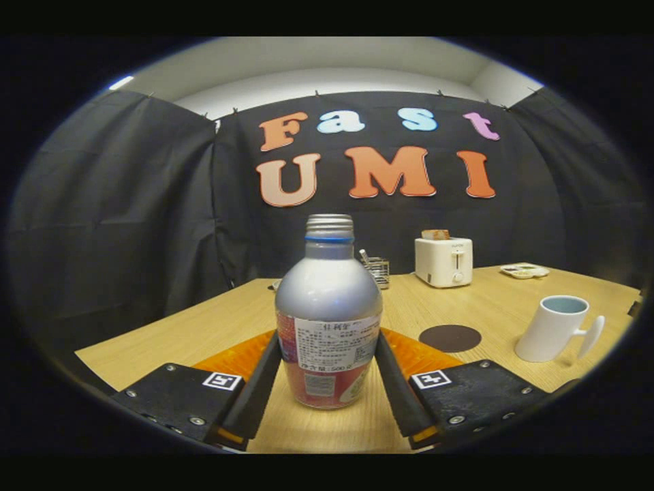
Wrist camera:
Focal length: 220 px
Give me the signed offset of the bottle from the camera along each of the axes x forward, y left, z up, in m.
0.107, -0.004, -0.022

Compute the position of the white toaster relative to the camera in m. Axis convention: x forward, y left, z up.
0.512, -0.317, -0.006

